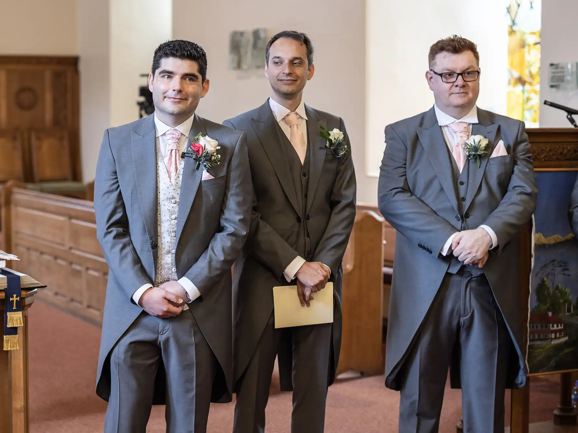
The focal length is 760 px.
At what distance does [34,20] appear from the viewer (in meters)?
12.3

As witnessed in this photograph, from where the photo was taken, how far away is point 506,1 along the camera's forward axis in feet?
23.6

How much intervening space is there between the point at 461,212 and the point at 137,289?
1.23m

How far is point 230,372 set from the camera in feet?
8.76

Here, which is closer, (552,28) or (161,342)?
(161,342)

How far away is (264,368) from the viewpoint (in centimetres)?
279

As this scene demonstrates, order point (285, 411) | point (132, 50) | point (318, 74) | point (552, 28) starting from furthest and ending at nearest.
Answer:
point (132, 50) > point (318, 74) > point (552, 28) > point (285, 411)

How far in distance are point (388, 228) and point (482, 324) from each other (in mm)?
3073

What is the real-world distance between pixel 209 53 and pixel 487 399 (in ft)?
22.9

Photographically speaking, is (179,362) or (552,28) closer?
(179,362)

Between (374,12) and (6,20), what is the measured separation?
709cm

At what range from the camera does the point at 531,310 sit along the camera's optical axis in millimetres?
3284

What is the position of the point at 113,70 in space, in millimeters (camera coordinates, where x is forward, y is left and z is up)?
(11243, 2609, 2175)

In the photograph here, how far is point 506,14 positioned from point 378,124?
1618 mm

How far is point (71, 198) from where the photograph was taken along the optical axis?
6.80 metres

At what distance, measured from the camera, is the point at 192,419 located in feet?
8.33

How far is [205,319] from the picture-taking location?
257 cm

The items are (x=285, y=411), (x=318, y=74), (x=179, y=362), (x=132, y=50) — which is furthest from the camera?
(x=132, y=50)

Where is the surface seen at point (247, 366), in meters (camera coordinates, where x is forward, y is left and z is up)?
(2.77, 0.15, -0.55)

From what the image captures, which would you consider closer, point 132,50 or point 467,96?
point 467,96

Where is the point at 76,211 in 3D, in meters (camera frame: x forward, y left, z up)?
(6.44, 1.81, 0.04)

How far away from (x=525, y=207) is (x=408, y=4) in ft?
16.8

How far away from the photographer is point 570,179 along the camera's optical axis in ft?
10.7
